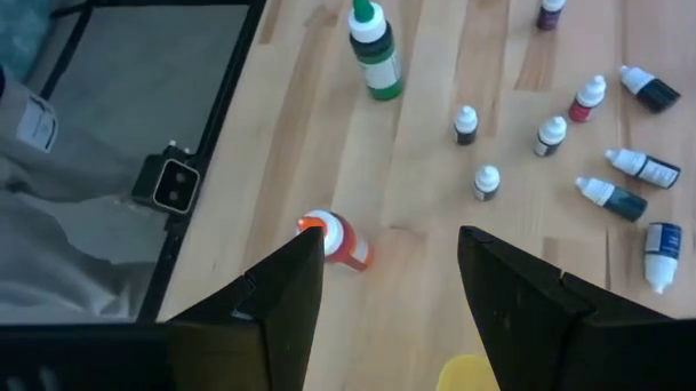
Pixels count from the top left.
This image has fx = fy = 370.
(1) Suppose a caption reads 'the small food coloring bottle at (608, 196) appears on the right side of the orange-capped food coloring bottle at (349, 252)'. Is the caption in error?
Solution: no
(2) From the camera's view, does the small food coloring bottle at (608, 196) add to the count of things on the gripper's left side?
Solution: no
